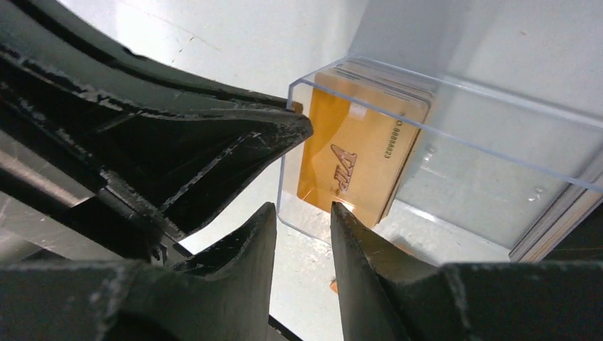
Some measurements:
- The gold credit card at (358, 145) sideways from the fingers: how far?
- That's 2.9 centimetres right.
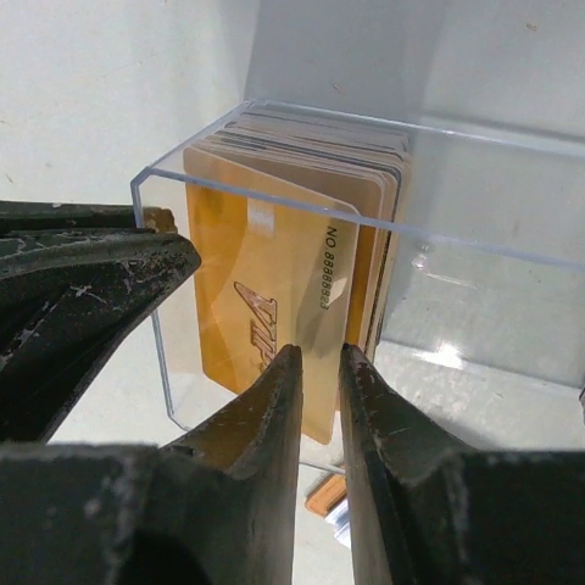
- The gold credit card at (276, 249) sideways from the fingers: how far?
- That's 1.1 centimetres left.
